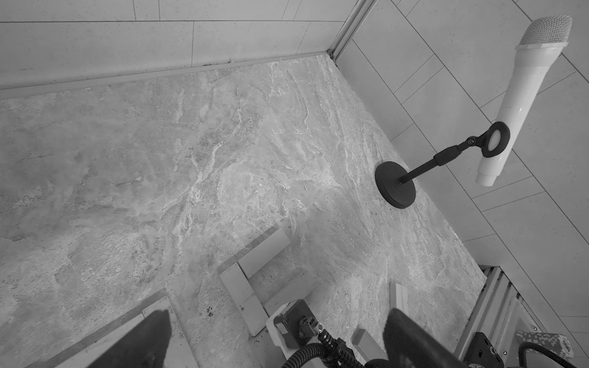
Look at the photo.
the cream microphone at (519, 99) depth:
367 mm
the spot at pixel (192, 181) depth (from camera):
348 mm
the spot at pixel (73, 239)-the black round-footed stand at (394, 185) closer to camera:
the spot at pixel (73, 239)
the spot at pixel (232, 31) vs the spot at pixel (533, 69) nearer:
the spot at pixel (533, 69)
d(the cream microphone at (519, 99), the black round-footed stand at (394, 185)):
242 mm
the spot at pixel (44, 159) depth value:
268 mm
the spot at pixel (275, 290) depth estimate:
342 mm
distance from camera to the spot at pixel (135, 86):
366 mm
